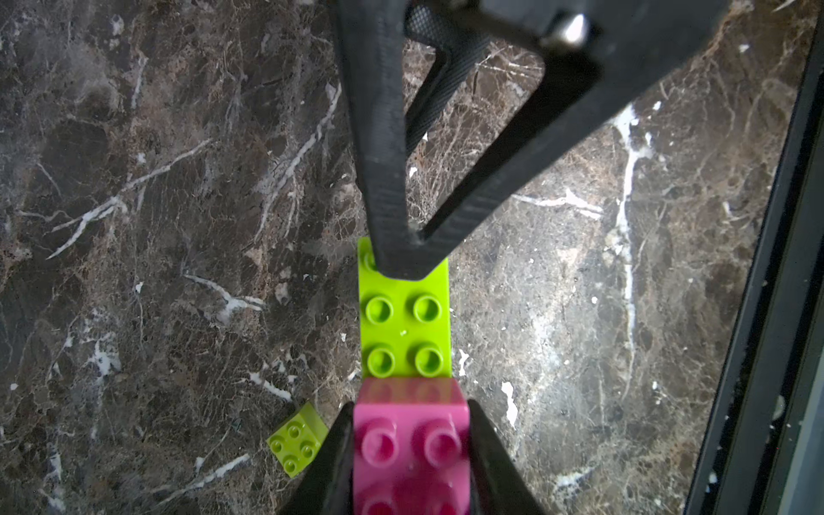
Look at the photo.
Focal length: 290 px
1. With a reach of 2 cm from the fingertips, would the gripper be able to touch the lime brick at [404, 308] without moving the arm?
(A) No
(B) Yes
A
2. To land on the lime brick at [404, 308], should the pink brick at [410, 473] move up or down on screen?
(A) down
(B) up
B
